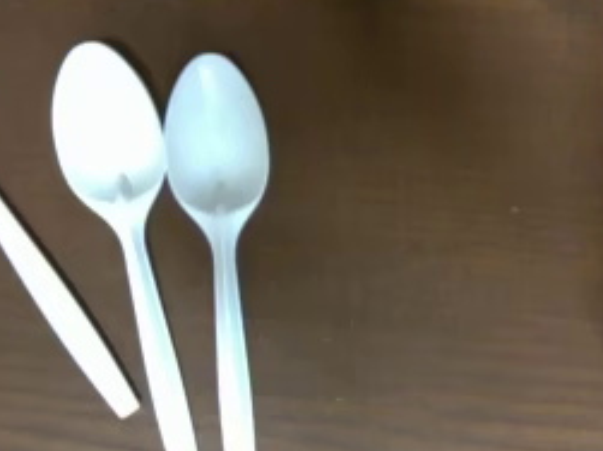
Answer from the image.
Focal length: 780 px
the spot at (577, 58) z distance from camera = 31.6 centimetres.
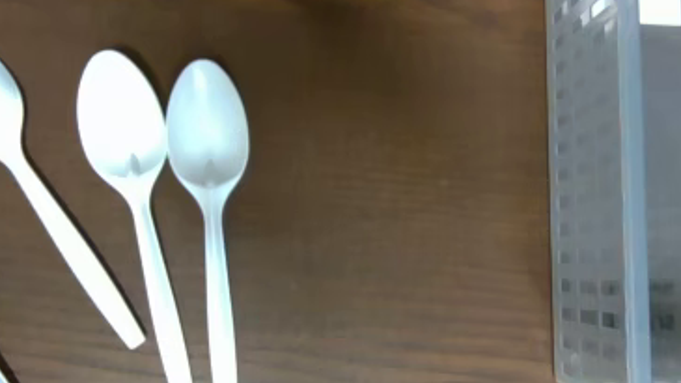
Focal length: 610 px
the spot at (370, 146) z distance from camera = 30.5 centimetres.
